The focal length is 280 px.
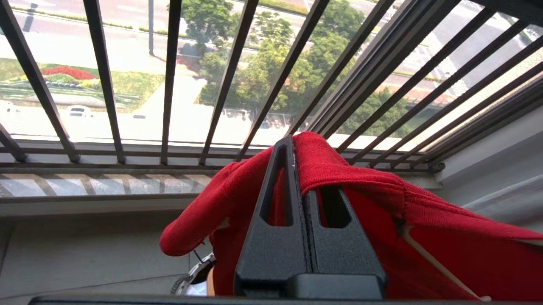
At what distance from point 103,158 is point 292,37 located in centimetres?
70.9

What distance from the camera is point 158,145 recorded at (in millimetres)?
903

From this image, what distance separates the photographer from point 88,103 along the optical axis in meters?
0.684

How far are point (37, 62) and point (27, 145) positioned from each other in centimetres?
35.5

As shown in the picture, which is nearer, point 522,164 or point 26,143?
point 26,143

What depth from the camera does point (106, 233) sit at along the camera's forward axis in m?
1.099

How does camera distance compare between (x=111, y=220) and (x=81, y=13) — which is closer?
(x=81, y=13)

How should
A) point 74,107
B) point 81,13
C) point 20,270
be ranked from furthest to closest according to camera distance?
point 20,270 → point 74,107 → point 81,13

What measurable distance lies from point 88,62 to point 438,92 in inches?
38.15

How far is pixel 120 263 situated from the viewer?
3.515ft

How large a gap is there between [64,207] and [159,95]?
0.598m

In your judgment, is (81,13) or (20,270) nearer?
(81,13)

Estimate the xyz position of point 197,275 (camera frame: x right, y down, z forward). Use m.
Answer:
(-0.225, 0.369, 0.845)

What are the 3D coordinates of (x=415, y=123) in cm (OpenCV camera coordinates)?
(55.0, -12.6, 104.0)

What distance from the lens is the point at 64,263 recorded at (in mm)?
1008

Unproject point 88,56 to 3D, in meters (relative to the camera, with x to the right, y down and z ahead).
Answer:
(-0.380, -0.208, 0.569)

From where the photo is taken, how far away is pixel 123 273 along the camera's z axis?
105.9cm

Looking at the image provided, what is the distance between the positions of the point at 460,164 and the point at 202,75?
1.343 metres

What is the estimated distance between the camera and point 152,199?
39.69 inches

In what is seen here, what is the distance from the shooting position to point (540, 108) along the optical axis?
1.079 meters

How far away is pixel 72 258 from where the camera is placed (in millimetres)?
1023

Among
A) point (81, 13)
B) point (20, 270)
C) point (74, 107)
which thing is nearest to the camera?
point (81, 13)

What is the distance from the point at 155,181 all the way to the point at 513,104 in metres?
1.394
